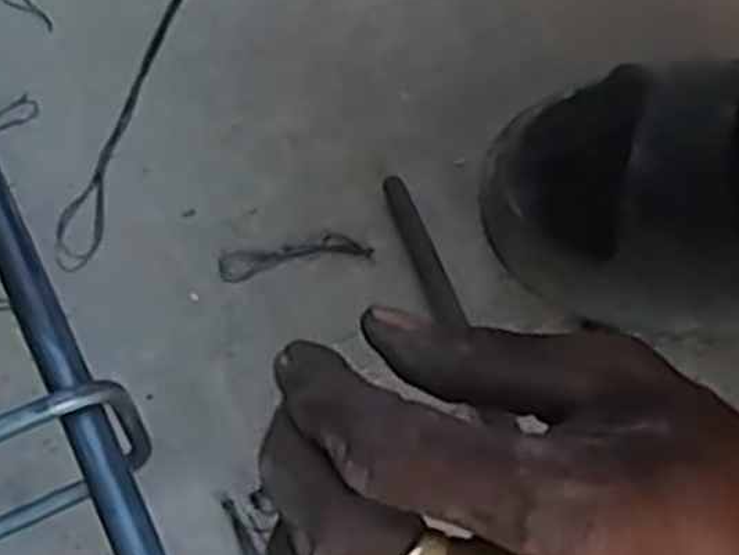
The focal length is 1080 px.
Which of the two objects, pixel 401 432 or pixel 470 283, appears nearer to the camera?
pixel 401 432

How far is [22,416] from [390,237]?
0.222 meters

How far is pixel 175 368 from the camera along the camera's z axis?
0.410 metres

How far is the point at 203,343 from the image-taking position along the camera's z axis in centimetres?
41.4

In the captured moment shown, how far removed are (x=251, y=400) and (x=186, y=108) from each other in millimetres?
138

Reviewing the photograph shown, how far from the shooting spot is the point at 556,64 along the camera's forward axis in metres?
0.491

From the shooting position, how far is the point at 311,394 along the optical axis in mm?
220

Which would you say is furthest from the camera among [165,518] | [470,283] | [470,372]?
[470,283]

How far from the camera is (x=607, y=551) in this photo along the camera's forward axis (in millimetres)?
196

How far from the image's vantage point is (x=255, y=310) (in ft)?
1.387

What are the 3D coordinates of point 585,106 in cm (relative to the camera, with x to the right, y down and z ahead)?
(8.4, -6.7, 42.6)

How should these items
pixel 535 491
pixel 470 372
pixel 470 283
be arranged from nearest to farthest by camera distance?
pixel 535 491 < pixel 470 372 < pixel 470 283

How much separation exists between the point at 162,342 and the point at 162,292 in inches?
0.83

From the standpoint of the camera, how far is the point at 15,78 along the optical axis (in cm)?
46.4

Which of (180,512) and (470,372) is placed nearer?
(470,372)

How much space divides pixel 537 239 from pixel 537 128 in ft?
0.151

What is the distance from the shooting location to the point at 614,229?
407mm

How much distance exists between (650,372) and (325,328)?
200 millimetres

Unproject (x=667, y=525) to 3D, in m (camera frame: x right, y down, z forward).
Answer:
(0.054, 0.045, 0.203)

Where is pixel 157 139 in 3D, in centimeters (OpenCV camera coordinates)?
(-9.0, -5.9, 45.3)

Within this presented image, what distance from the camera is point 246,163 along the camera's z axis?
45.5 centimetres

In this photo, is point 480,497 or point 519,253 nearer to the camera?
point 480,497

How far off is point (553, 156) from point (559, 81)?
0.083 meters
